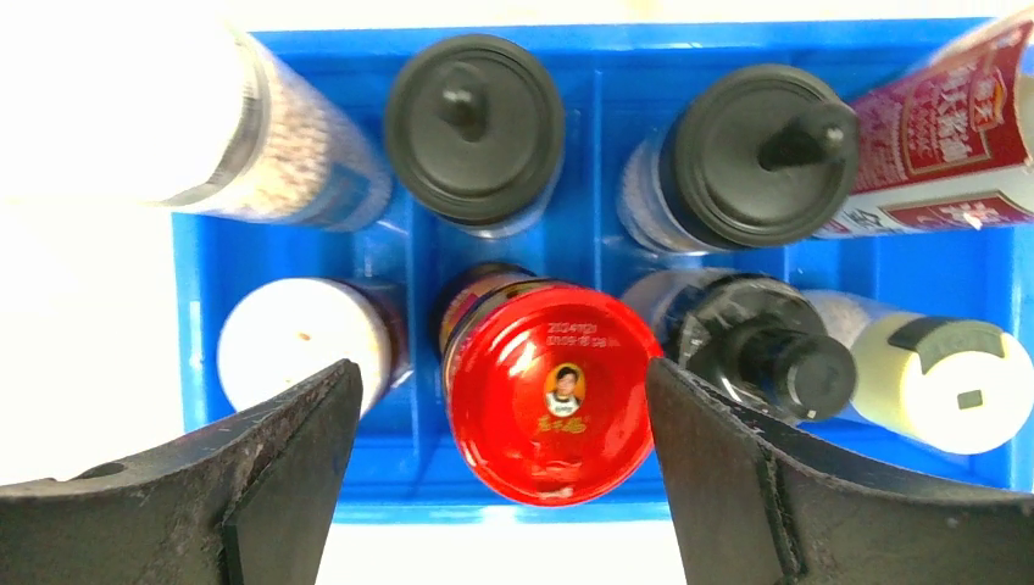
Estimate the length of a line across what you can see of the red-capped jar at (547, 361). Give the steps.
Real size ≈ 6.5 cm
Opposite edges: (533, 503), (556, 280)
Size in the image = √((556 − 533)² + (503 − 280)²) = 224 px
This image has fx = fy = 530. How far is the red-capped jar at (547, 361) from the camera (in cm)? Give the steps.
Depth = focal length × real size / size in the image = 530 × 6.5 / 224 = 15.4 cm
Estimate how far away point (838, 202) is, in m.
0.18
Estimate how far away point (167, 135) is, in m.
0.14
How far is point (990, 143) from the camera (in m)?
0.14
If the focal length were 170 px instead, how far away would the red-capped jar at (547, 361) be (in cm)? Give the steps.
Depth = focal length × real size / size in the image = 170 × 6.5 / 224 = 4.9 cm
